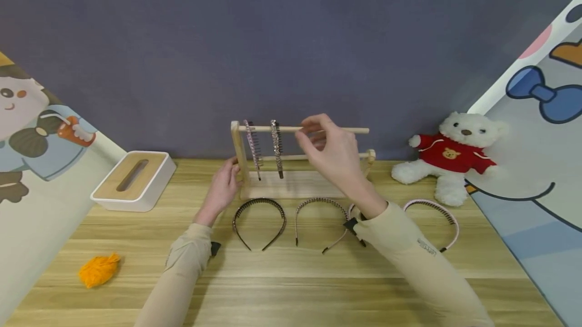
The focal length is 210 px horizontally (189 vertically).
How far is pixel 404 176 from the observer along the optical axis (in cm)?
59.1

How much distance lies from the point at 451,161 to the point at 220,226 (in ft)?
2.052

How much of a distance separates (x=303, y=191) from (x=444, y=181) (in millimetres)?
376

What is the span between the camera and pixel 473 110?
1.900 feet

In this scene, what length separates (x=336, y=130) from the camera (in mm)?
304

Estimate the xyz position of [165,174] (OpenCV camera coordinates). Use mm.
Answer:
(-356, 34, 613)

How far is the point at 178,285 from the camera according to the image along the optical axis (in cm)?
35.1

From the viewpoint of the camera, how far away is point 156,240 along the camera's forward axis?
0.480 m

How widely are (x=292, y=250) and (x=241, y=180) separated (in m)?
0.218

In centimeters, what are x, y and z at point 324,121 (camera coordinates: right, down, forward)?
(5.3, -7.2, 32.1)

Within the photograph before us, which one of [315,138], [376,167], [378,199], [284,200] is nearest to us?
[378,199]

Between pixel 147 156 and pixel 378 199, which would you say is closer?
pixel 378 199

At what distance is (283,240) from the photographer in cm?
48.1

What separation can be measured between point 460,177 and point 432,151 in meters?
0.102

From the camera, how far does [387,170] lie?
25.22 inches

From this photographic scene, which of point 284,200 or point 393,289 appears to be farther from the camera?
point 284,200

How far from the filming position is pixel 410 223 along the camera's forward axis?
0.985ft

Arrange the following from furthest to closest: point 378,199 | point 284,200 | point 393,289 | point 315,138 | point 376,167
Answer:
point 376,167 > point 284,200 > point 393,289 > point 315,138 > point 378,199

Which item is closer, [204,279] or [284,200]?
[204,279]

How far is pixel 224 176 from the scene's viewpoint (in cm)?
44.7

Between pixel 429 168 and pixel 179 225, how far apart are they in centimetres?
68.1

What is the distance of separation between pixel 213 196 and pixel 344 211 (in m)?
0.309

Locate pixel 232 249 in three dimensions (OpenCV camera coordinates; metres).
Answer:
(-0.125, 0.212, 0.468)
